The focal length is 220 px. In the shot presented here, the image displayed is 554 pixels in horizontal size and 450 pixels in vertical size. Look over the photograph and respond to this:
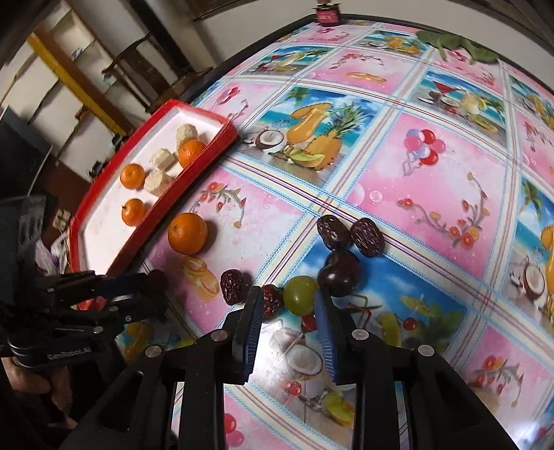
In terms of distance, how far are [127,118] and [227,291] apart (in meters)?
2.14

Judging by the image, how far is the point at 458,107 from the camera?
0.16 m

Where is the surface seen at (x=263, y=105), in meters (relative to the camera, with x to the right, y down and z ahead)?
(-0.019, -0.155, 0.261)

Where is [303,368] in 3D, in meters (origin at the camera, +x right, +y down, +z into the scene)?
(0.017, 0.095, 0.125)

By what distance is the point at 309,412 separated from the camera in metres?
0.11

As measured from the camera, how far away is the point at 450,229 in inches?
5.03

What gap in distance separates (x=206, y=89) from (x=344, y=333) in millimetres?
445

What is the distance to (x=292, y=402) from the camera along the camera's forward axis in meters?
0.12

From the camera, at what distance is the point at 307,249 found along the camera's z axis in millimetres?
161

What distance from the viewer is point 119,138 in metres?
1.35

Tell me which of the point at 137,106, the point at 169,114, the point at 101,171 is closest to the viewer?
the point at 169,114

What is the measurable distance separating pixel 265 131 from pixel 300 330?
0.20 meters

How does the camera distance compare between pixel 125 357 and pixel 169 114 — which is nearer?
pixel 125 357

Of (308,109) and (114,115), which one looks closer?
(308,109)

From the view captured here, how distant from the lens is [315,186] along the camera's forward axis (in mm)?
181

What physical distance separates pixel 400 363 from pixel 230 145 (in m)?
0.25

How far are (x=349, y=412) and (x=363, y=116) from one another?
0.26 m

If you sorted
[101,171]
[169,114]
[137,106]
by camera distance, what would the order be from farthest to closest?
[137,106], [101,171], [169,114]

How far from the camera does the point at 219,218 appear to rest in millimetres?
202

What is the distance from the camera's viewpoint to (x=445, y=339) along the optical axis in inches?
3.94

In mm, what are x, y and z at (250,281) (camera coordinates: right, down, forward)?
(-20, 43, 165)

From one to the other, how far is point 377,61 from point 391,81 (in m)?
0.07
